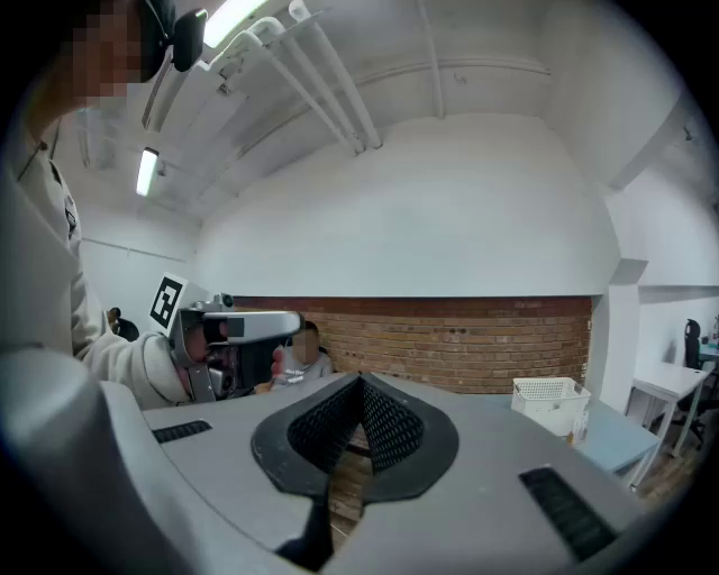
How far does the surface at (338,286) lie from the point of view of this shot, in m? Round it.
about 1.27m

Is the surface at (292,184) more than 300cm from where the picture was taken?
no

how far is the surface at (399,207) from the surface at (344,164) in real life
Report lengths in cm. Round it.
about 77cm

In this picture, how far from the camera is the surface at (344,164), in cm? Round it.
about 141cm

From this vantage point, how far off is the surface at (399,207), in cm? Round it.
about 115cm

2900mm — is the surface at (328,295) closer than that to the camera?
yes

